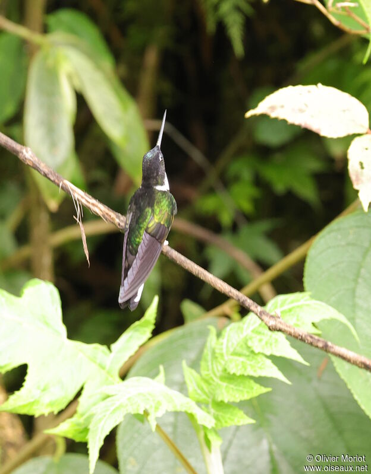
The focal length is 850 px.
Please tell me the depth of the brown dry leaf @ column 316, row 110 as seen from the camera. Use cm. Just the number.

40.5

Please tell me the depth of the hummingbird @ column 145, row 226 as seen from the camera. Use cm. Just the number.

43.9

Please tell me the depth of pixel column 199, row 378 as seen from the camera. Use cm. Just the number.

43.8

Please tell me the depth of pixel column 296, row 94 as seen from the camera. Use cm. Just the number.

40.4

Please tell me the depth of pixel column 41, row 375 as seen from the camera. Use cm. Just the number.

43.4

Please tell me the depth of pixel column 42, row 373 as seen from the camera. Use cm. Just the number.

43.5

